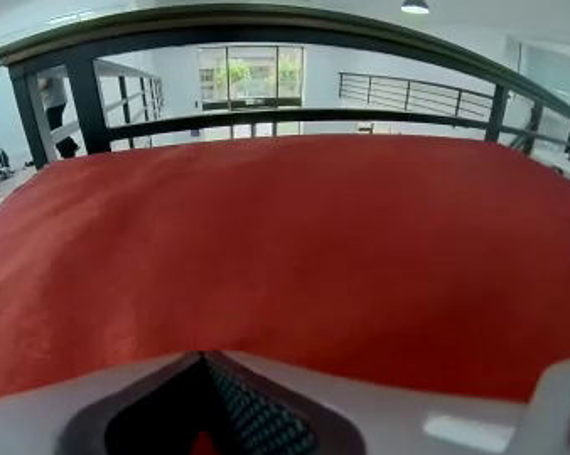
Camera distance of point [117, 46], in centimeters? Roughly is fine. Somewhere near 36 centimeters.
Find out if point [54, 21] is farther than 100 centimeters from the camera yes
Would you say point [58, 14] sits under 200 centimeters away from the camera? no
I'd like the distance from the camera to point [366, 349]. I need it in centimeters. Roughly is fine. About 14 centimeters.
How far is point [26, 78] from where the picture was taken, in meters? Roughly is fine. Looks like 0.30 meters.
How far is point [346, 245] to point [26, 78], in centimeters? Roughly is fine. ~65 centimeters
